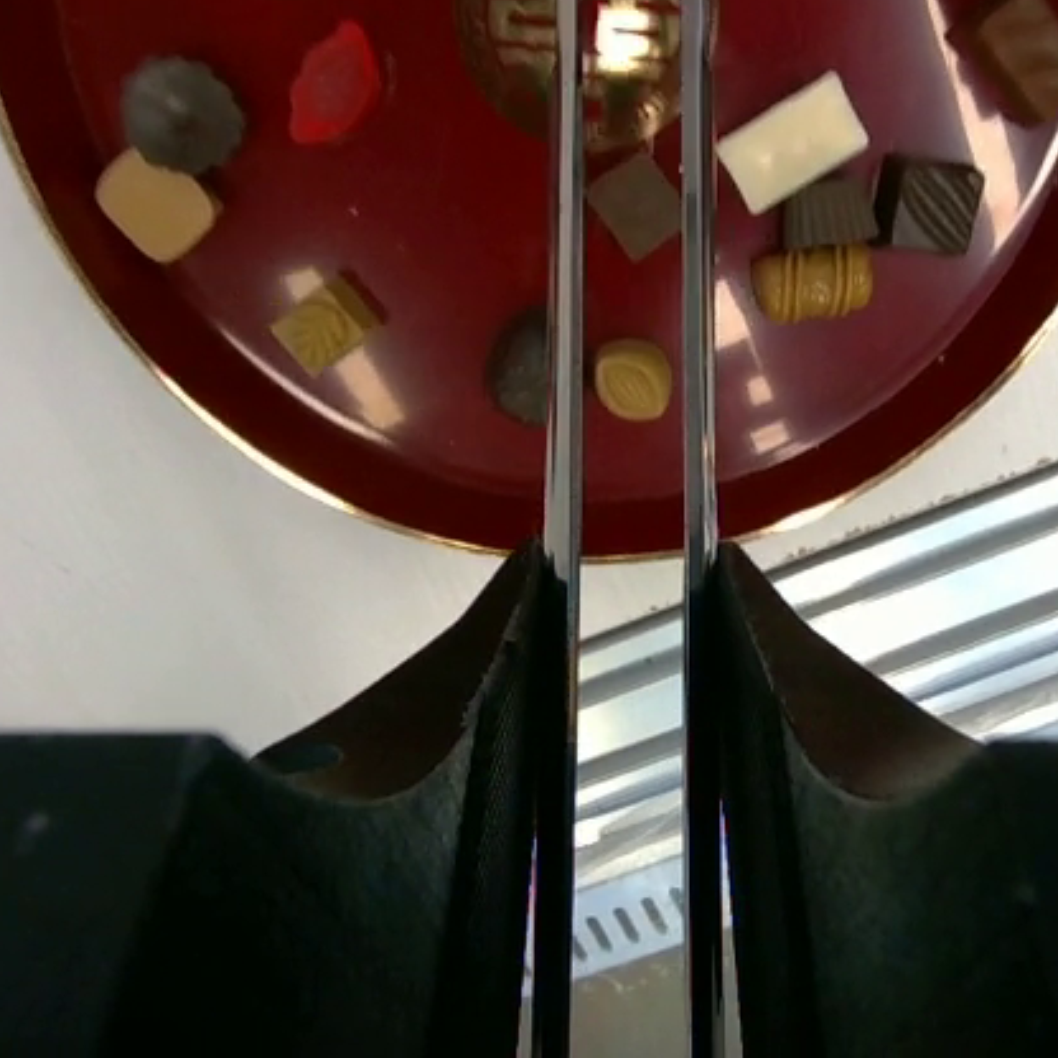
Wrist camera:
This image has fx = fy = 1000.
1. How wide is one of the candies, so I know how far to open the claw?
About 2 cm across.
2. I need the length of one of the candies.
It's about 4 cm long.
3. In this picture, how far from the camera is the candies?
Depth: 26 cm.
